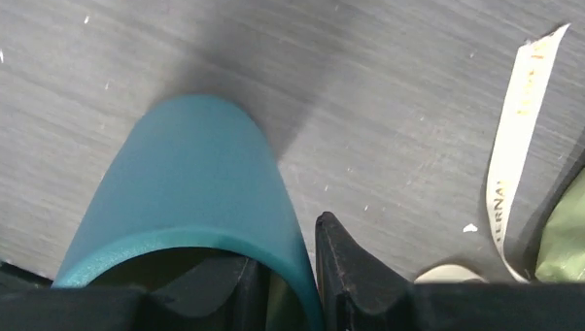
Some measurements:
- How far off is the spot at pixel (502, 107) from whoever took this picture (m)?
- about 0.290 meters
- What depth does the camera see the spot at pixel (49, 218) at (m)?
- about 0.339 meters
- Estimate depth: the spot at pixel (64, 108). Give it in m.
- about 0.307 meters
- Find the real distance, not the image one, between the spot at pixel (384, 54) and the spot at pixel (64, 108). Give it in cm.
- about 23.1 centimeters
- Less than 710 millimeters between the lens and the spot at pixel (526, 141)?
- yes
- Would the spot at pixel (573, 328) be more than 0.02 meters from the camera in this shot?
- yes
